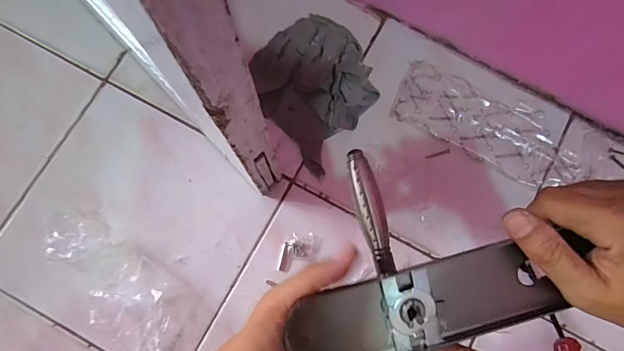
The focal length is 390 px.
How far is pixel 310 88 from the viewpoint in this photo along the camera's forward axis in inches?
21.38

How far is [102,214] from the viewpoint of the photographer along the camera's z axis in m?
0.517

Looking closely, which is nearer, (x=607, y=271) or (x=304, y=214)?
(x=607, y=271)

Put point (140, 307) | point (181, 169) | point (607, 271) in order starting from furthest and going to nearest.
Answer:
point (181, 169), point (140, 307), point (607, 271)

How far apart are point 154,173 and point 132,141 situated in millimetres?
54

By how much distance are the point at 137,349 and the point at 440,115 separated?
1.615 ft

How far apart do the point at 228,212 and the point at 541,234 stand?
0.384m

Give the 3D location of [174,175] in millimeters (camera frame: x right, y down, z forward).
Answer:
(-183, 1, 532)

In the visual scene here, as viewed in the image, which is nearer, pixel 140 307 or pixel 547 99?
pixel 140 307

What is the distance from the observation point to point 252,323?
0.829ft

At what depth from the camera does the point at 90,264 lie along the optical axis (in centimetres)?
49.7

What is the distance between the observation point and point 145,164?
1.759ft

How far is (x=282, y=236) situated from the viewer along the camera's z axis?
0.521 metres

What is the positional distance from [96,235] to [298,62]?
0.341 meters

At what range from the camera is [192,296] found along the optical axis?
497 millimetres

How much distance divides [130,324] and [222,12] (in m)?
0.432

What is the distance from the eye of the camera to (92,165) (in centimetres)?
53.4

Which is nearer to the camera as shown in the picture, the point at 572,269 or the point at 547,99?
the point at 572,269

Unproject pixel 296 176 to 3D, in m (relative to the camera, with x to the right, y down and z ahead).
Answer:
(-0.021, 0.002, 0.536)

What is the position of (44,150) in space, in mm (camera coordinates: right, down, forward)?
(-358, -32, 537)

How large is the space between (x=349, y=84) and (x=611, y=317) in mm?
397

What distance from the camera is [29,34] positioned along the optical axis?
567 mm

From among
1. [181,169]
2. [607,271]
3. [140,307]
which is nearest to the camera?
[607,271]
